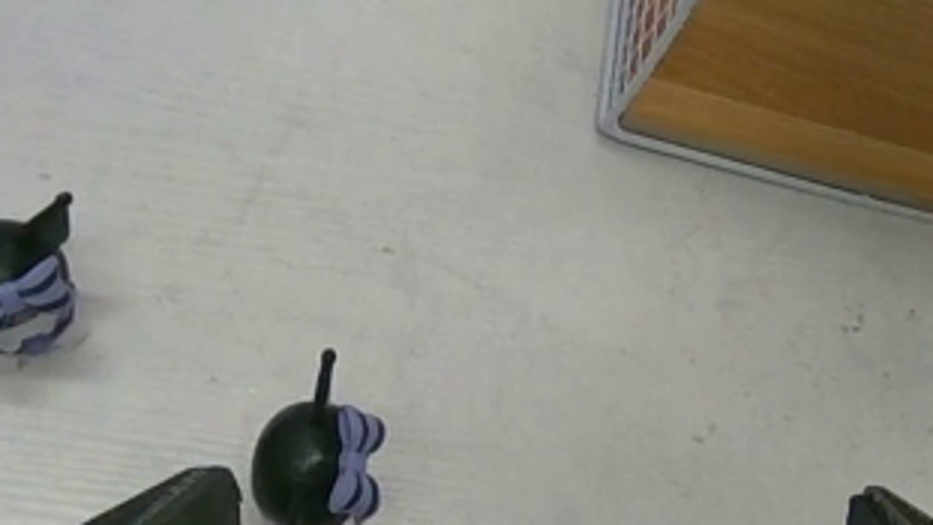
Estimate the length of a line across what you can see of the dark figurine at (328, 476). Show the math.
Physical size ≈ 3.8 cm
Endpoints: (283, 410), (359, 521)
Apparent size = √((359 - 283)² + (521 - 410)²) = 135 px
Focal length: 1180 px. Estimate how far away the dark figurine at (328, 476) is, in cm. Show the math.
Depth = focal length · physical size / apparent size = 1180 · 3.8 / 135 = 33.2 cm
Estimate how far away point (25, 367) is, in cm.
35.1
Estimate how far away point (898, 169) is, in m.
0.451
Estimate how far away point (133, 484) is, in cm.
35.1
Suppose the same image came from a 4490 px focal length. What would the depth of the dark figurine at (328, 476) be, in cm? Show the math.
Depth = focal length · physical size / apparent size = 4490 · 3.8 / 135 = 126.4 cm
